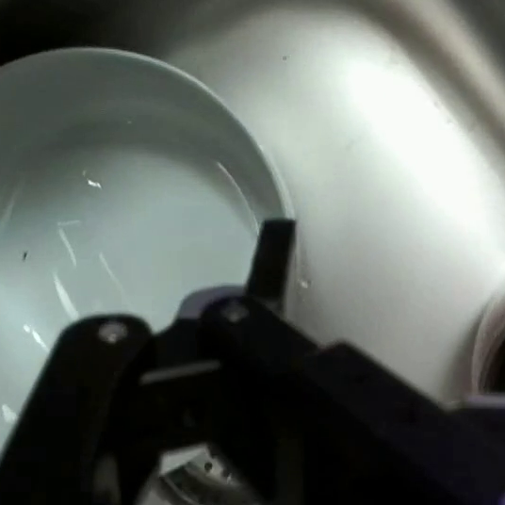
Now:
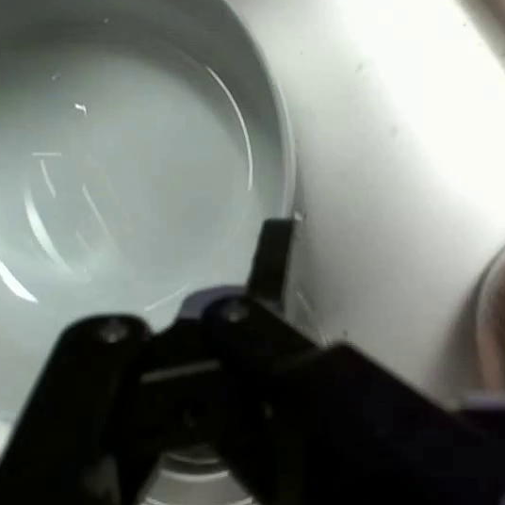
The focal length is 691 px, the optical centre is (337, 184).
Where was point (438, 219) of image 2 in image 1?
[425, 275]
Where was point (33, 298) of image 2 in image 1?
hidden
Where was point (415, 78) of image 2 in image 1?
[396, 153]
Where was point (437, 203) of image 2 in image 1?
[423, 260]
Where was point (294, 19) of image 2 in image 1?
[286, 107]
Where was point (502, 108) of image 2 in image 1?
[473, 174]
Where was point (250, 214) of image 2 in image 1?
hidden
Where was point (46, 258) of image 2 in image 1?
hidden
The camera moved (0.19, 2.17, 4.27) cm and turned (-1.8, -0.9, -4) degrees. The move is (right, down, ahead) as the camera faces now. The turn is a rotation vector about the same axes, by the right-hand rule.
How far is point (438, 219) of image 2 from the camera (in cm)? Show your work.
Match in image 1: (425, 275)
Lens distortion: small
Corrected for the turn = (425, 275) rotated by (1.8, 0.9, 4) degrees = (430, 259)
Shift in y = 259 - 219 = 40 px
Pixels from centre = 259 - 184 = 75 px
Depth = (focal length · move down - pixels from centre · move ahead) / shift = (691 · 2.17 - 75 · 4.27) / 40 = (1499.47 - 320.25) / 40 = 1179.22 / 40 = 29.5 cm
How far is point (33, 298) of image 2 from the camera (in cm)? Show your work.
Match in image 1: hidden, so can't triangulate
Estimated depth ≈ 29.8 cm
